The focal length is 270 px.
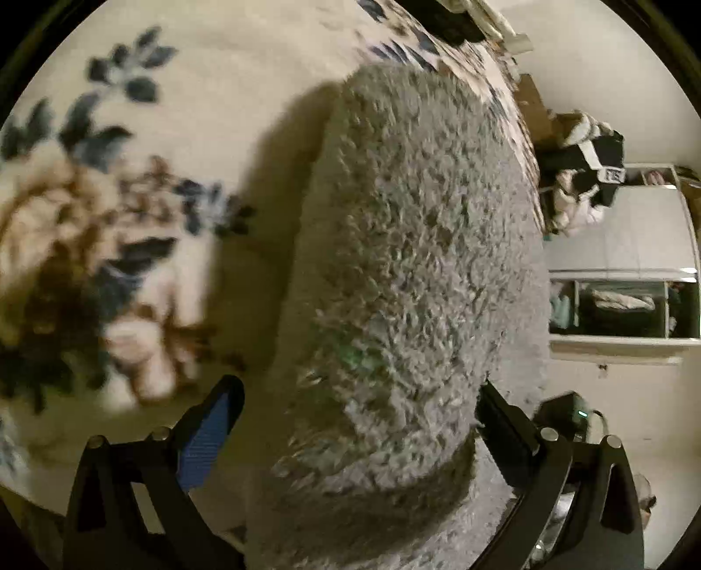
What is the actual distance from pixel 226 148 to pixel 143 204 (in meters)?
0.038

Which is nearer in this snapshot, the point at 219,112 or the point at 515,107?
the point at 219,112

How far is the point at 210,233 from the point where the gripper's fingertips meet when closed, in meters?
0.091

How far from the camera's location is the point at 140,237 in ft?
0.216

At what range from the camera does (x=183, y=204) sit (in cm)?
7.5

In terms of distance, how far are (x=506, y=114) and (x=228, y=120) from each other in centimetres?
46.3

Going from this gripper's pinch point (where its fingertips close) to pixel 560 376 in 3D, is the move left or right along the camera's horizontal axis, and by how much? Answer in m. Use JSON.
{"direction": "right", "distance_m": 1.844}

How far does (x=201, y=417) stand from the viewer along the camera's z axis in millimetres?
69

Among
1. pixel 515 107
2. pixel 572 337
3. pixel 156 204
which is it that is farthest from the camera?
pixel 572 337

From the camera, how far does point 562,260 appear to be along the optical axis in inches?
65.84

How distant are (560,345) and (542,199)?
4.243 ft

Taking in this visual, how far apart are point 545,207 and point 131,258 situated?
6.179 feet

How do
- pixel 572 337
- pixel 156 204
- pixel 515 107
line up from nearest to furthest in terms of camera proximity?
pixel 156 204 < pixel 515 107 < pixel 572 337

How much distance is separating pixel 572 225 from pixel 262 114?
1.850 metres

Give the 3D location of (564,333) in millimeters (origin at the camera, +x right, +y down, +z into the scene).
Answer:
(1870, 326, 1740)

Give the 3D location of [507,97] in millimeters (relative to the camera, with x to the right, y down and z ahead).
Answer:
(318, -413, 349)

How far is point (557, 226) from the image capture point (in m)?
1.241

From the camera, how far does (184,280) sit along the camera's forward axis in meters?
0.080

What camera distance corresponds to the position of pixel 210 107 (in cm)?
7.2

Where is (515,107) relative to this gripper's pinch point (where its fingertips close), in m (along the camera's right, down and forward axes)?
(0.366, -0.462, 0.256)

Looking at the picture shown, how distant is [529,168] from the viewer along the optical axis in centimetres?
38.5

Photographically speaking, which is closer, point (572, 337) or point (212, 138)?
point (212, 138)

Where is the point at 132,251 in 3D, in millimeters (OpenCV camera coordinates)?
(-75, -16, 65)

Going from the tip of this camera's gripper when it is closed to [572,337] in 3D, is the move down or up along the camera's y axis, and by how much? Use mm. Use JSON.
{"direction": "down", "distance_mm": 316}

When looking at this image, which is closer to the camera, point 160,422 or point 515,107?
point 160,422

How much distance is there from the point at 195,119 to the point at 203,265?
5.8cm

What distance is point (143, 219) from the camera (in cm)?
6.5
